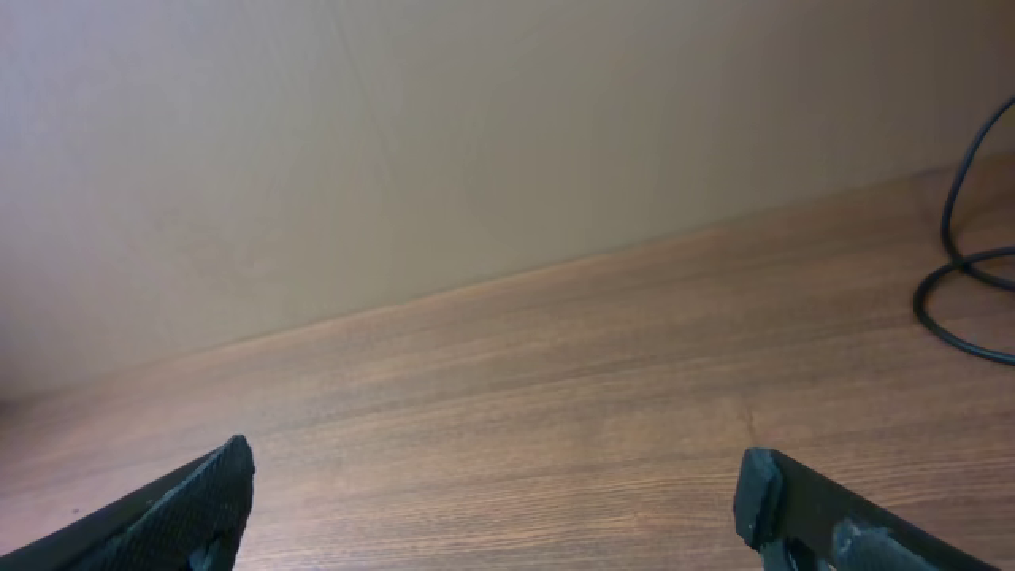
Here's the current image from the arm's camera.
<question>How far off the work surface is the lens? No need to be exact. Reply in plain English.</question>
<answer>The camera is at 26 cm.</answer>
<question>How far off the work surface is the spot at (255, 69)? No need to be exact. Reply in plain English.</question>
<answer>Its height is 32 cm.</answer>
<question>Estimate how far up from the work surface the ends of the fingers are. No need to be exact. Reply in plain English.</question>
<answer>The tips are 19 cm up.</answer>
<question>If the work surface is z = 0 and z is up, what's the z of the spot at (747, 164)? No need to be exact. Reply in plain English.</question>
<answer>Its height is 6 cm.</answer>
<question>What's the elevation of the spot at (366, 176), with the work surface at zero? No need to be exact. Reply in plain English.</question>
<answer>It's 17 cm up.</answer>
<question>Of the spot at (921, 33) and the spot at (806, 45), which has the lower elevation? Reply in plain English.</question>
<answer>It's the spot at (921, 33).</answer>
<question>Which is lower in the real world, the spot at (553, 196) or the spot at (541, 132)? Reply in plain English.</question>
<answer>It's the spot at (553, 196).</answer>
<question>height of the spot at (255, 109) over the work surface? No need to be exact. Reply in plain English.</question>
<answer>It's 28 cm up.</answer>
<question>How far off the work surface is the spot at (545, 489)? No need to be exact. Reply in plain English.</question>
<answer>It's 0 cm up.</answer>
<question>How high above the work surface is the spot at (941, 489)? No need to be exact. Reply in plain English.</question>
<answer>It's 0 cm up.</answer>
